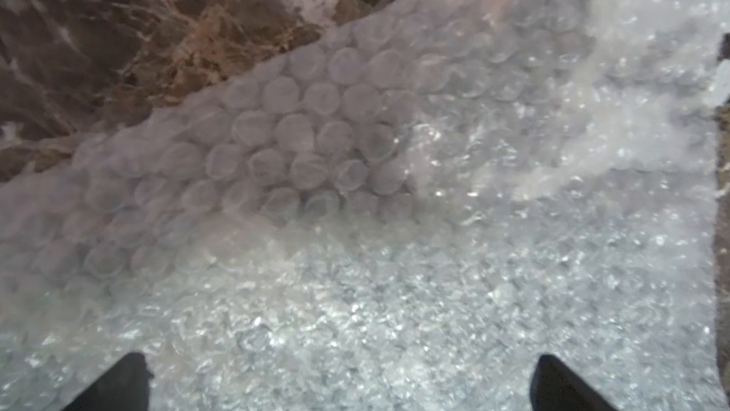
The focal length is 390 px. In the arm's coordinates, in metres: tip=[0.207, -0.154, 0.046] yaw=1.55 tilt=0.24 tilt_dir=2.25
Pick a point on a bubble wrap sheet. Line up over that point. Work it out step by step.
Bubble wrap sheet: at (423, 206)
Where the gripper would land: (317, 277)
Error right in the picture ≈ 0.035 m
Error up in the picture ≈ 0.022 m
Picture right, in the arm's axes = (cos(yaw), sin(yaw)) = (cos(1.55), sin(1.55)) = (0.021, 1.000)
Picture up, in the arm's axes = (-sin(yaw), cos(yaw)) = (-1.000, 0.021)
Move = error right * picture right + error up * picture up = 0.035 * (0.021, 1.000) + 0.022 * (-1.000, 0.021) = (-0.021, 0.035) m
Target = tip + move = (0.207, -0.154) + (-0.021, 0.035) = (0.186, -0.119) m
Distance to move = sqrt((-0.021)^2 + 0.035^2) = 0.041 m
Already lined up (within 0.02 m)? 0.041 >= 0.02, so no
